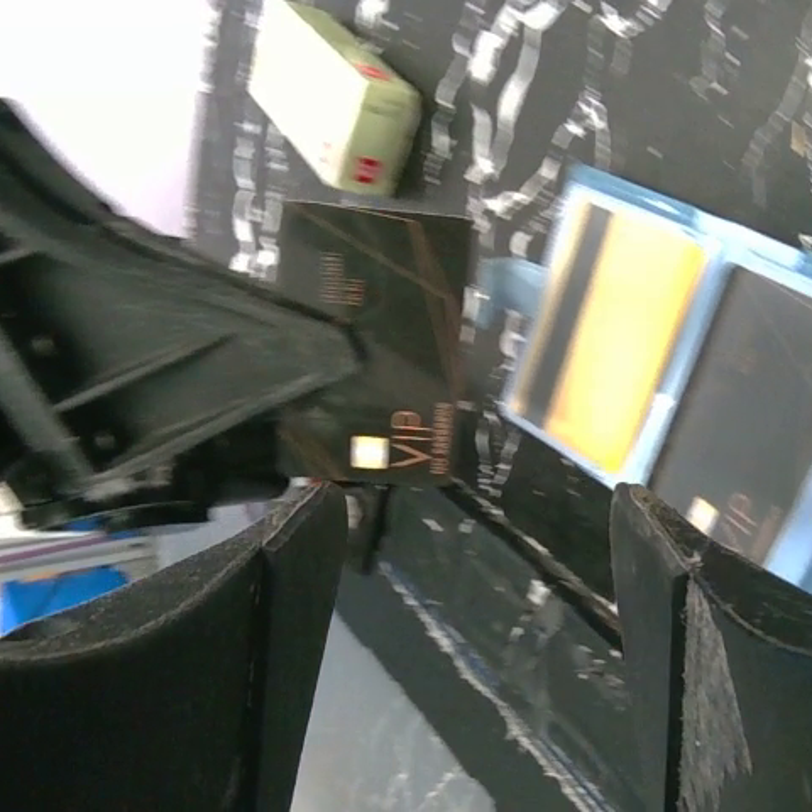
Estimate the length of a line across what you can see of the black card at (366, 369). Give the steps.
Actual size ≈ 8.1 cm
Edge pixels: (358, 480), (378, 211)
Apparent size = sqrt((378 - 358)^2 + (480 - 211)^2) = 270 px
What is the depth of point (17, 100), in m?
0.551
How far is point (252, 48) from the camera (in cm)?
49.5
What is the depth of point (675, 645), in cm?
9.6
